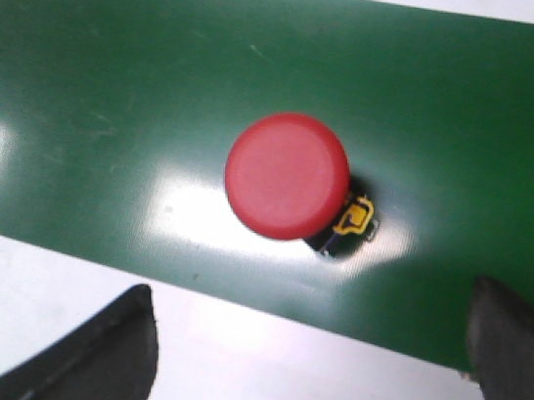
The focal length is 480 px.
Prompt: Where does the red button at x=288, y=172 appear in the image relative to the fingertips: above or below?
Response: above

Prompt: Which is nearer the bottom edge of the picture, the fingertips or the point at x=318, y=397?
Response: the point at x=318, y=397

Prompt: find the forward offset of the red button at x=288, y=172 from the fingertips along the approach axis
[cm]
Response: 3 centimeters

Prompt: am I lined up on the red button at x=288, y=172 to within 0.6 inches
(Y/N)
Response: N

